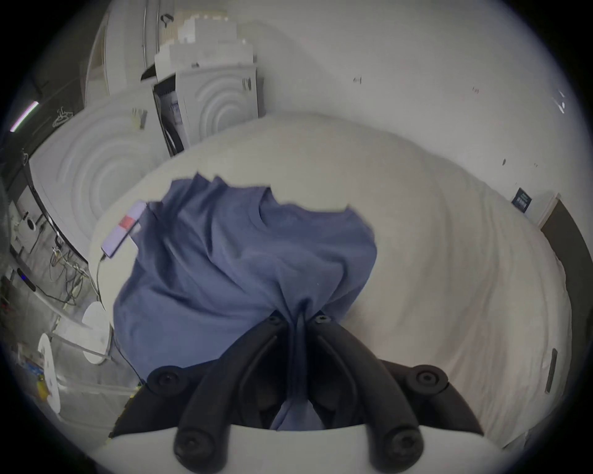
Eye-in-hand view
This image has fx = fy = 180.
Operator: Please give distance of the spot at pixel (389, 344) from the spot at pixel (352, 176). Use cm. No need to be exact.
Robot: ~34 centimetres.
Operator: Estimate depth: the spot at pixel (398, 186). Use cm. No need to be exact.
Robot: ~37 centimetres.
Operator: Estimate depth: the spot at pixel (338, 85). Use cm. No need to be exact.
Robot: ~73 centimetres.
Operator: Along the viewing direction, how far away is the spot at pixel (352, 176) (cm)? No need to be exact.
Robot: ~38 centimetres.
Operator: Range to the spot at pixel (389, 344) (cm)? No need to be exact.
Robot: ~17 centimetres.
Operator: I need to know: is the spot at pixel (273, 161) nearer the camera than the spot at pixel (194, 132) is?
Robot: Yes.
Operator: I want to know how far the spot at pixel (332, 154) is from the camera. Use cm. No need to be exact.
Robot: ~46 centimetres.
Operator: How far is the spot at pixel (332, 154) to the spot at pixel (194, 132) (cm)? No need to be exact.
Robot: ~65 centimetres.
